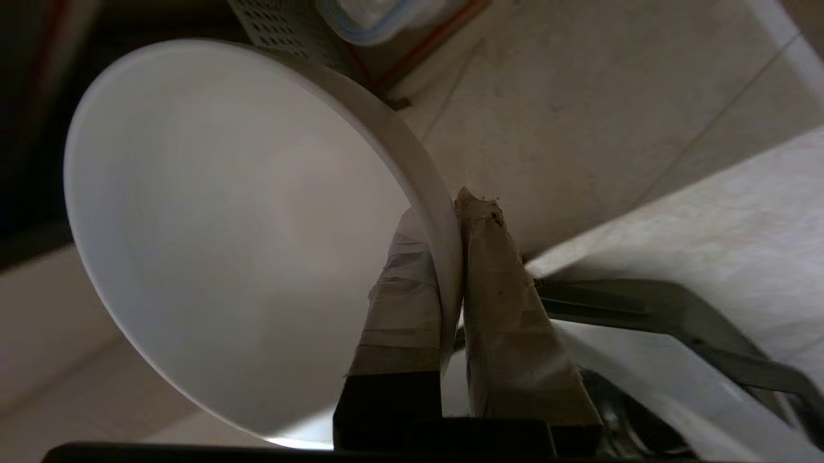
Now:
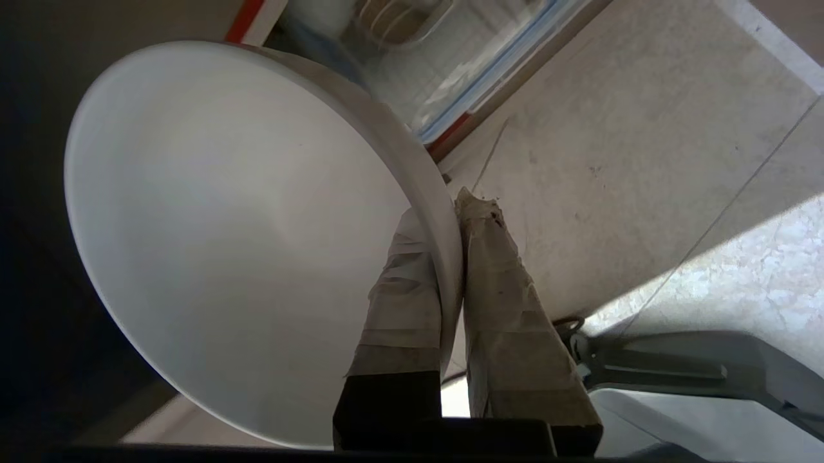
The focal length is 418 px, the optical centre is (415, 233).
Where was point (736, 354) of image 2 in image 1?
[663, 296]
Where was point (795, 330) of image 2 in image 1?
[720, 282]
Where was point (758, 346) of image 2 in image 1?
[684, 293]
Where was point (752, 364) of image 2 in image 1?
[675, 305]
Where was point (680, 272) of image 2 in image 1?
[625, 221]
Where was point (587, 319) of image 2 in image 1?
[534, 261]
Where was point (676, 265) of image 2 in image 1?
[623, 214]
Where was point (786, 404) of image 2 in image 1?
[697, 339]
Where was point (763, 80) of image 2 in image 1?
[731, 28]
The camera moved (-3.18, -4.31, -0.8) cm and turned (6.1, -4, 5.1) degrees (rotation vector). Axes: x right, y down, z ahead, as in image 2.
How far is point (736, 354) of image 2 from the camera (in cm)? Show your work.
In image 1: (663, 296)
Lens distortion: small
Corrected for the turn = (663, 296) rotated by (-6.1, 4, -5.1) degrees = (717, 321)
Shift in y = 321 − 354 = -33 px
Pixels from centre = 321 − 233 = 88 px
Depth = (focal length × move down − pixels from centre × move ahead) ÷ shift = (418 × (-4.31) − 88 × (-0.8)) ÷ (-33) = (-1801.58 − (-70.4)) ÷ (-33) = -1731.18 ÷ (-33) = 52.5 cm
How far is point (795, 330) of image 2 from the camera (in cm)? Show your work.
In image 1: (720, 282)
Lens distortion: small
Corrected for the turn = (720, 282) rotated by (-6.1, 4, -5.1) degrees = (778, 301)
Shift in y = 301 − 330 = -29 px
Pixels from centre = 301 − 233 = 68 px
Depth = (focal length × move down − pixels from centre × move ahead) ÷ shift = (418 × (-4.31) − 68 × (-0.8)) ÷ (-29) = (-1801.58 − (-54.4)) ÷ (-29) = -1747.18 ÷ (-29) = 60.2 cm
